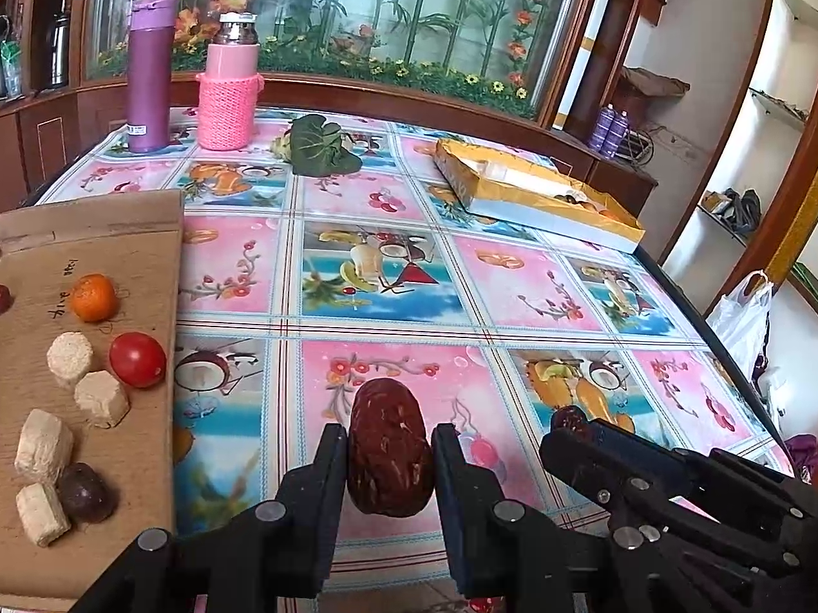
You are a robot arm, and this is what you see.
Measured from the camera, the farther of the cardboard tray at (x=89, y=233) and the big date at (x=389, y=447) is the cardboard tray.
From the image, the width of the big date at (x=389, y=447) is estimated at 0.9 in.
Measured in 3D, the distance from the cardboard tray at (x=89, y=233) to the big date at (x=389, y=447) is 12.7 in.
